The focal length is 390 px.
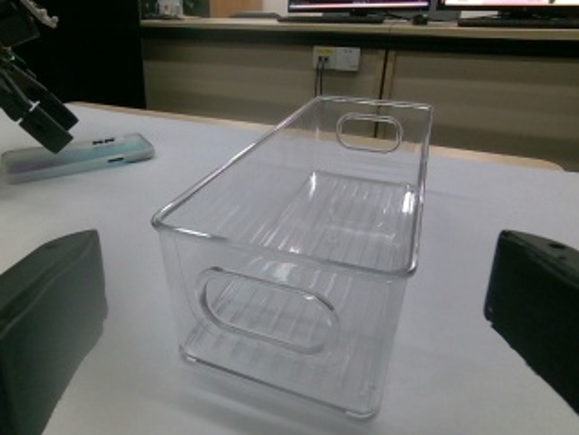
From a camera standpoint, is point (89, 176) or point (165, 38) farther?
point (165, 38)

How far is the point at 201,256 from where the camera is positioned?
0.496ft

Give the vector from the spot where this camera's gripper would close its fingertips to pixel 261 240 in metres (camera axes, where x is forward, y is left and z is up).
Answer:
(0.160, 0.020, -0.009)

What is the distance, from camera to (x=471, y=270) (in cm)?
25.9

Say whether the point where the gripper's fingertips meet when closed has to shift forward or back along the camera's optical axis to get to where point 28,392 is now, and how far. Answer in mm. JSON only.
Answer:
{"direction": "back", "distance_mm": 55}

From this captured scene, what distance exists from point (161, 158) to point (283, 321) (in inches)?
11.71

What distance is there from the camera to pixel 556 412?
173 millimetres

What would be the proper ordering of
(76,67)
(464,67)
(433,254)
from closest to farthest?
(433,254), (76,67), (464,67)

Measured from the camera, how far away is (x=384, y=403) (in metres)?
0.171

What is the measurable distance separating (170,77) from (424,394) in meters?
1.755

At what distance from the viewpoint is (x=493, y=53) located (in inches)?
53.07

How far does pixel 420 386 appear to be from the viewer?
7.08 inches

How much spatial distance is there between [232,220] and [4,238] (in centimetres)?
18.1

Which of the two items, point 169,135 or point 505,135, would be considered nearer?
point 169,135

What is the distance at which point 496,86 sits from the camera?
1.390 meters

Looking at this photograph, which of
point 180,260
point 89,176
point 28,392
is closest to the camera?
point 28,392

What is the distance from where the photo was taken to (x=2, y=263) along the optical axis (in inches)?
9.57

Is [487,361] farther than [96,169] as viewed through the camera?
No

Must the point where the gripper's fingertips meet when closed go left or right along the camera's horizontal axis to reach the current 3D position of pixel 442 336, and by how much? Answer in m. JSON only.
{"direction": "right", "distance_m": 0.078}

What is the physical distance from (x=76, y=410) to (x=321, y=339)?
0.353 ft

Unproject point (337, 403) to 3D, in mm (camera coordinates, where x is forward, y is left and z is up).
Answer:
(163, -19, -76)

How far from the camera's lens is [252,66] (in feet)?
5.141

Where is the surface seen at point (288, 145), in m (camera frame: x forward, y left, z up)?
(0.296, 0.001, 0.054)

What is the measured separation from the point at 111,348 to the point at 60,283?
14.2 cm

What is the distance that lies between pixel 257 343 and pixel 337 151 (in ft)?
0.802

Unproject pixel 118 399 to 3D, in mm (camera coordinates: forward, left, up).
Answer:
(165, 74, -79)

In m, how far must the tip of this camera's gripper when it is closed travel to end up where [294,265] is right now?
0.027
